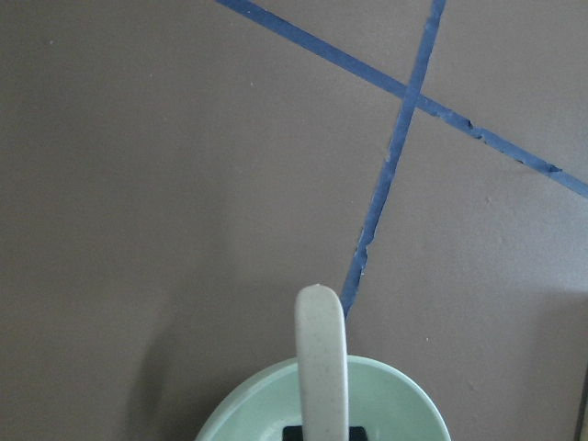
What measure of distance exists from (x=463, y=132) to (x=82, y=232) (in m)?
0.244

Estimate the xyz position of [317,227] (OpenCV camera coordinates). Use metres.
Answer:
(0.014, 0.003, 0.253)

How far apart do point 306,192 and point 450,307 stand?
124 millimetres

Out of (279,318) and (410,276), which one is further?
(410,276)

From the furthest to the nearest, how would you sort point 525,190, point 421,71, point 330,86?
point 525,190, point 421,71, point 330,86

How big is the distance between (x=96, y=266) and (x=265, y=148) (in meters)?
0.109

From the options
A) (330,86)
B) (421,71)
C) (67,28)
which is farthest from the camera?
(421,71)

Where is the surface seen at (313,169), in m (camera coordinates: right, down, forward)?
(0.012, -0.032, 0.254)

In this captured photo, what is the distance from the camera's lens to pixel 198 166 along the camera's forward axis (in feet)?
0.764

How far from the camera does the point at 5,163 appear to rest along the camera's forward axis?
20.3 centimetres

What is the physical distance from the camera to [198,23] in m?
0.236

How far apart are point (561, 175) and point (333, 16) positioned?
0.206m

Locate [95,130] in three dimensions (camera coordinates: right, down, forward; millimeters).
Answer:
(-101, -47, 217)

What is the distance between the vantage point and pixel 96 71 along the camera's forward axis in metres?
0.218

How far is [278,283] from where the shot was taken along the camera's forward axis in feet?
0.802

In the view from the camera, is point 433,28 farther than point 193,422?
Yes

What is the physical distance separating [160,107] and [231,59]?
50 millimetres

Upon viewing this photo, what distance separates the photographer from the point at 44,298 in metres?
0.206

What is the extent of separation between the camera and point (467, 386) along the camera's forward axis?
0.283 meters

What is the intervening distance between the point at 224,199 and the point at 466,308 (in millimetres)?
176

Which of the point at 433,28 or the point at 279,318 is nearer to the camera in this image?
the point at 279,318

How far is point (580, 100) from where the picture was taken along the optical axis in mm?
329

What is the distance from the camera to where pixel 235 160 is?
23.9 cm
